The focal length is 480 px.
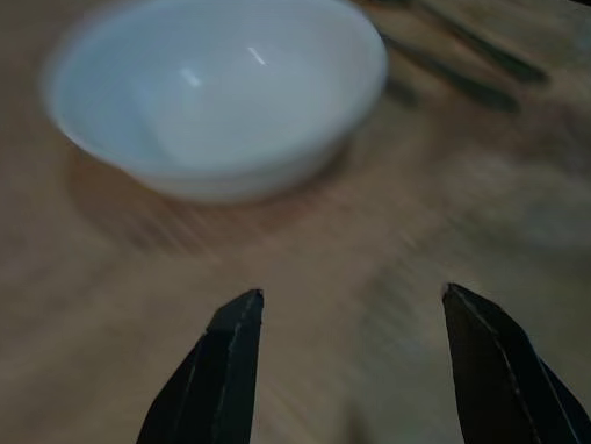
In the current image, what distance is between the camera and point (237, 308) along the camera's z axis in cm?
9.7

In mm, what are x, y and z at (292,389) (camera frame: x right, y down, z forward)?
(-1, 63, 175)

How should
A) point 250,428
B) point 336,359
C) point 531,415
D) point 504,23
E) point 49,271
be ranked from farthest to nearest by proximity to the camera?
1. point 504,23
2. point 49,271
3. point 336,359
4. point 250,428
5. point 531,415

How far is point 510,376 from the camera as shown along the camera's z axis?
0.239 ft

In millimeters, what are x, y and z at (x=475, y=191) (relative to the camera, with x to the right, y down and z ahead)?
(90, -15, 234)

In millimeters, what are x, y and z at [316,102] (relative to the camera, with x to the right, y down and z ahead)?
(12, -65, 262)

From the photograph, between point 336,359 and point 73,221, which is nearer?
point 336,359

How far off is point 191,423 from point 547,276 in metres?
0.181

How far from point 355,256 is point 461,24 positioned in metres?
0.218

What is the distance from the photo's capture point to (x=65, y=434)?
6.69 inches

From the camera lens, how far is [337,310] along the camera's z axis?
195 millimetres

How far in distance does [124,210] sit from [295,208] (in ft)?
0.280

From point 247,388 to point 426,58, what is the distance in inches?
10.93

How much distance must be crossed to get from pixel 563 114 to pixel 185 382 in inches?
10.75

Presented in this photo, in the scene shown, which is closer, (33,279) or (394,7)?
(33,279)

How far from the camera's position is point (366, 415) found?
167 mm

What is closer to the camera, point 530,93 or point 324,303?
point 324,303

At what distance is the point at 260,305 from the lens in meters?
0.108

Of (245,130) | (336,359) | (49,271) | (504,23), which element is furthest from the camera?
(504,23)

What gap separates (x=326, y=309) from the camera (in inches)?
7.72

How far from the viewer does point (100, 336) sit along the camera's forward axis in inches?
7.67

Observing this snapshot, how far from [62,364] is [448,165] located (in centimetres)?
20.2

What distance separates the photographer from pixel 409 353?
18.1cm
